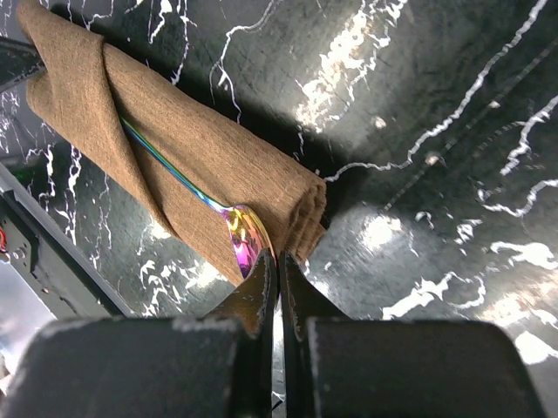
Prompt: How far away does the spot at column 436, row 169 sit from the point where this was shot, in millimetres?
Response: 144 mm

Prompt: How far away does the spot at column 388, row 145 sit from the point where this was shot, in millimetres?
Response: 151 mm

Prompt: How far away does the spot at column 352, row 203 sit from the point where this was shot, in millimetres?
Response: 170 mm

Prompt: How far away does the spot at column 300, row 180 sit from the point where this was shot, in millimetres?
Response: 147 mm

